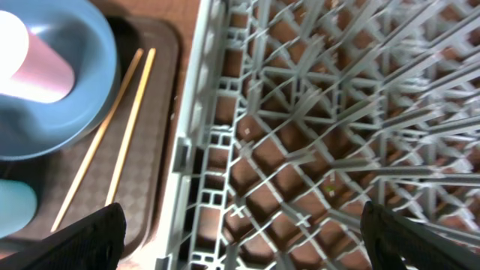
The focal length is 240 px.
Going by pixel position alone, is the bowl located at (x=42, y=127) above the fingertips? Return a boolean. True.
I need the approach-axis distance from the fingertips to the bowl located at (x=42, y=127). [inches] Around 8.0 in to go.
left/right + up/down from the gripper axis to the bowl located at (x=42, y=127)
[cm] It's 24.5 cm left and 4.6 cm down.
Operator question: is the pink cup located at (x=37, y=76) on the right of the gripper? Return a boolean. False
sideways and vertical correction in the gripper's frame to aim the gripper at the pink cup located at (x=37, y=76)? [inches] It's 8.2 in left and 0.9 in up.
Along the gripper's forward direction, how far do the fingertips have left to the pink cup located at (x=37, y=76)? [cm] 17.7 cm.
